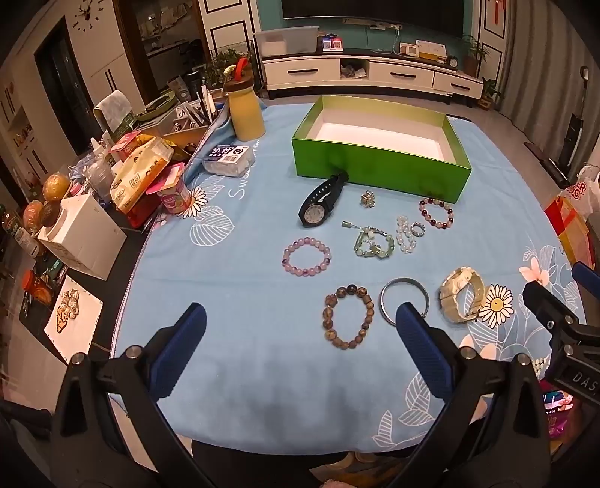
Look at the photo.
Prompt: When you look at this picture and think about how far things are from the camera, which would you say is nearer, the point at column 380, row 109 or the point at column 362, row 71? Reply in plain English.
Response: Of the point at column 380, row 109 and the point at column 362, row 71, nearest the camera position is the point at column 380, row 109.

Prompt: Is the point at column 362, row 158 nearer to the camera than the point at column 287, row 401, or the other way round? Reply in plain English.
Response: The point at column 287, row 401 and the point at column 362, row 158 differ in depth, and the closer of them is the point at column 287, row 401.

Prompt: Please tell me the depth of the point at column 349, row 100 as seen from the camera. In millimeters, please. Roughly is fine. Reply in plain English.
Response: From the lens, the point at column 349, row 100 is about 419 millimeters away.

Prompt: Is the point at column 155, row 355 located more distant from the camera compared to the point at column 162, row 303? True or false?
Response: False.

